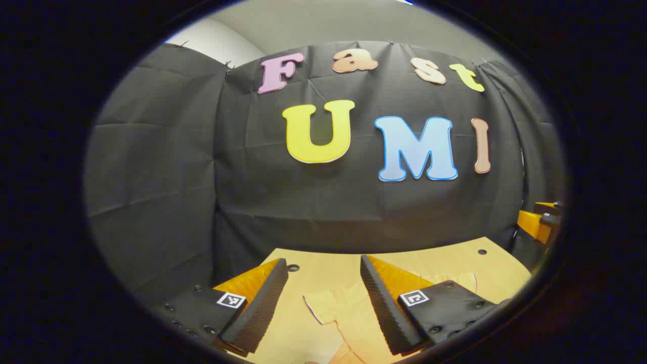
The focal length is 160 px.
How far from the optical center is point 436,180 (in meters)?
0.650

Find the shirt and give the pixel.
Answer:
[349, 313]

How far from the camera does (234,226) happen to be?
887mm

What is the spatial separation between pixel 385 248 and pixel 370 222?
0.186 meters

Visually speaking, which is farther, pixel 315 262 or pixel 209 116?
pixel 209 116

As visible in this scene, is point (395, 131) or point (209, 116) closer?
point (395, 131)

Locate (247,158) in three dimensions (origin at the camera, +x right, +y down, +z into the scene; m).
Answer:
(-0.455, -0.185, 0.896)

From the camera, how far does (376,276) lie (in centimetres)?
9.9

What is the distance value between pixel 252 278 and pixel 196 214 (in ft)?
3.108

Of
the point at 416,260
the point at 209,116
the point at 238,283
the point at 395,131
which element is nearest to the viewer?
the point at 238,283

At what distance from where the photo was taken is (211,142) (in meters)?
0.936

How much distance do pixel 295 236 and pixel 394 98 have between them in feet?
3.365

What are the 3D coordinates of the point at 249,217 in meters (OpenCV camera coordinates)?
(-0.425, 0.214, 0.860)

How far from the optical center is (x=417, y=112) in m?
0.697

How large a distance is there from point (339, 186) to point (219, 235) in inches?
34.44

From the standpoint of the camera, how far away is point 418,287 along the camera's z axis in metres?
0.070

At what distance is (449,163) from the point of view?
62.6cm

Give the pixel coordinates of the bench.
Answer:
(486,266)

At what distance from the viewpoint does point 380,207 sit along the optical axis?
0.719m
